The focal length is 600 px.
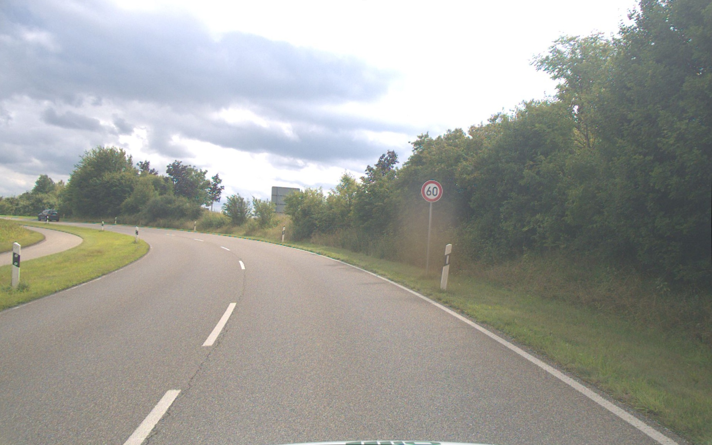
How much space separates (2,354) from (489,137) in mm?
18284

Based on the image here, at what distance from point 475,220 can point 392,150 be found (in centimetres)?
2775

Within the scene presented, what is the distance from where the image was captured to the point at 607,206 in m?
13.3

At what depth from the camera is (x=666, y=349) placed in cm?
807

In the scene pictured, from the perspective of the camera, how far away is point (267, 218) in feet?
179

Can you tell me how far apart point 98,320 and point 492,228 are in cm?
1427

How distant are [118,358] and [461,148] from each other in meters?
16.7

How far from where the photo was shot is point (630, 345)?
8164 mm

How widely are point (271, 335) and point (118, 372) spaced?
227 centimetres

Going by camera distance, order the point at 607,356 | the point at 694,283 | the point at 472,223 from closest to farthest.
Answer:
the point at 607,356, the point at 694,283, the point at 472,223

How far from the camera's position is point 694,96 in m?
9.29

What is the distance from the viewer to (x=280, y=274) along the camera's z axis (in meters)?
17.0

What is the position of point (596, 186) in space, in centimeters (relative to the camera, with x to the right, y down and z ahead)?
(533, -71, 1357)

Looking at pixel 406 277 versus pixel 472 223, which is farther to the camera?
pixel 472 223

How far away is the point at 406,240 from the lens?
25.1m

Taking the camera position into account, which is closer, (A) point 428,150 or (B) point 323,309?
(B) point 323,309

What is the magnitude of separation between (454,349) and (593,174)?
9.20 meters

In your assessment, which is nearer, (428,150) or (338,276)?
(338,276)

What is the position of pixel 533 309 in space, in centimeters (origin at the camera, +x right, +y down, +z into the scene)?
(325, 163, 1136)

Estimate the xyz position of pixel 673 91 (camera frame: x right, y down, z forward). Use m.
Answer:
(5.12, -1.99, 9.85)

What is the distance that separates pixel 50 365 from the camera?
6.33m

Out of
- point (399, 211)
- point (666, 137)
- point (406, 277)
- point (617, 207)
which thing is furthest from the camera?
point (399, 211)

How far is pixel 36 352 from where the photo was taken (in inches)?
277
